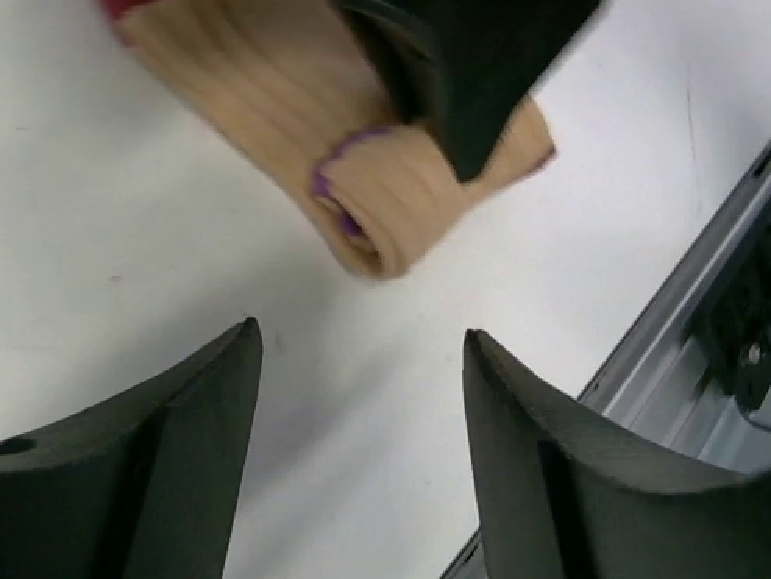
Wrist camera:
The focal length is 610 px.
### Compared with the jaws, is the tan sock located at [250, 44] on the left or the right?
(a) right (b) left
(b)

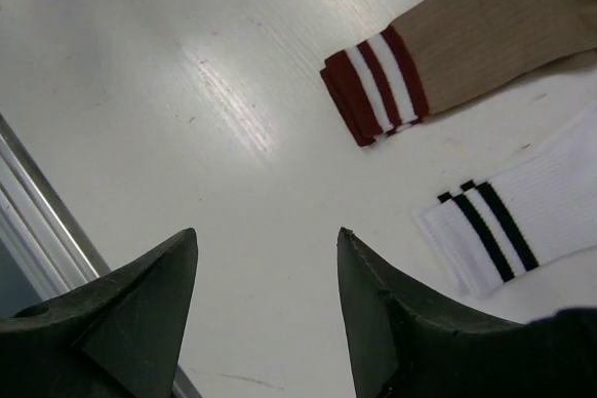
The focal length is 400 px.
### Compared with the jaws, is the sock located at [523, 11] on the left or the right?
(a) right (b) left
(a)

